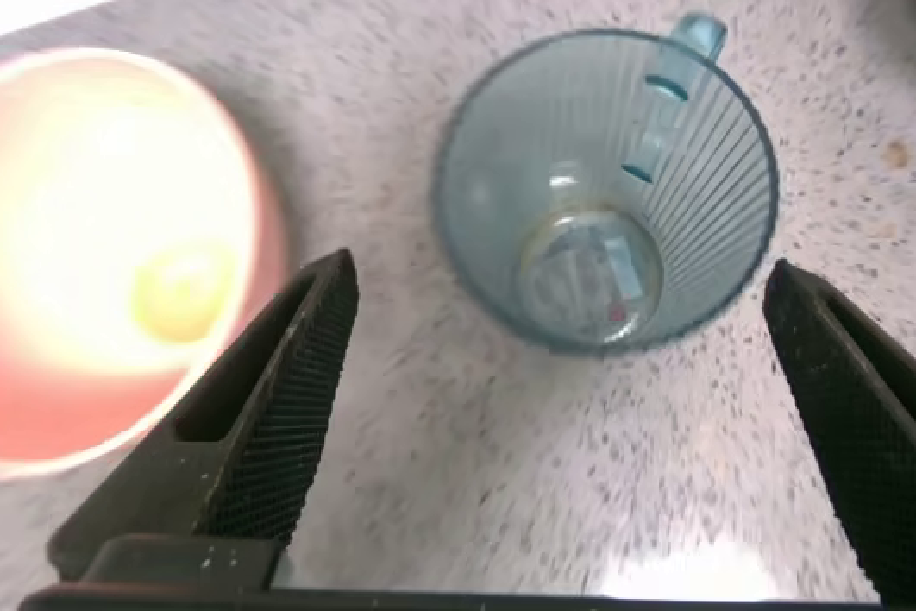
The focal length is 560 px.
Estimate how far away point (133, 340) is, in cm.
25.0
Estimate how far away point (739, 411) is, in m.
0.23
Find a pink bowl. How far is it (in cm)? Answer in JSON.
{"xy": [116, 173], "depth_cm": 23.7}
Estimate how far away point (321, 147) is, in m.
0.27
